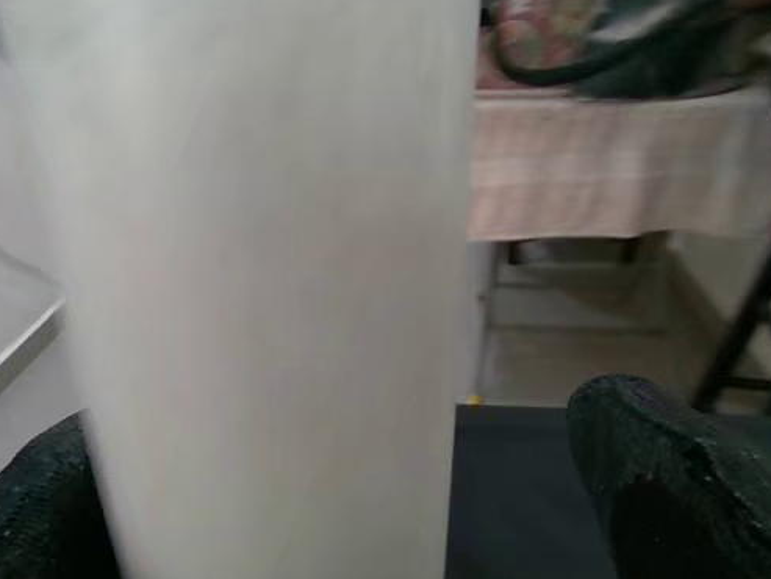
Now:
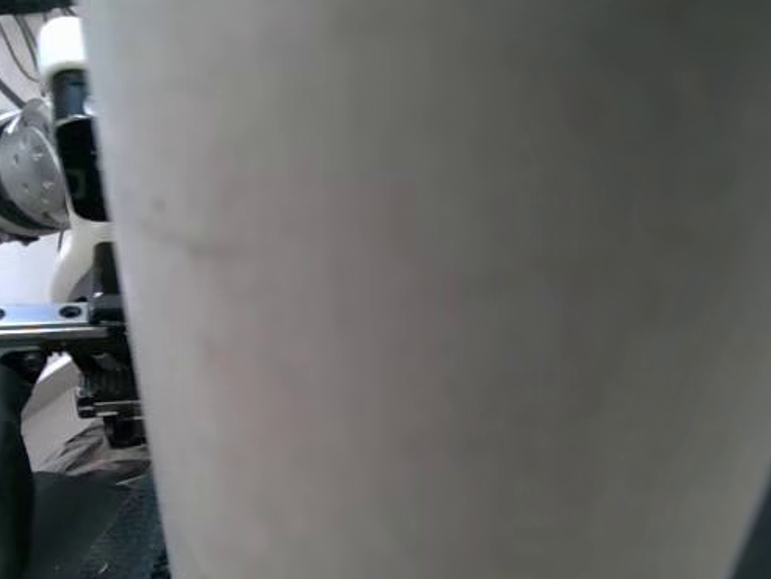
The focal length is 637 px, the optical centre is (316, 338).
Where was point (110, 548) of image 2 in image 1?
on the gripper
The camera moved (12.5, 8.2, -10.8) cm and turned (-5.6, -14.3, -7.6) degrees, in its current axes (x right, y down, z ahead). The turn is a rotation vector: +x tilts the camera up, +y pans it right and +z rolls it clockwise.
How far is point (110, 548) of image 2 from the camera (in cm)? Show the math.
Match in image 1: it moves with the camera, so can't triangulate
Estimated depth: about 7.0 cm
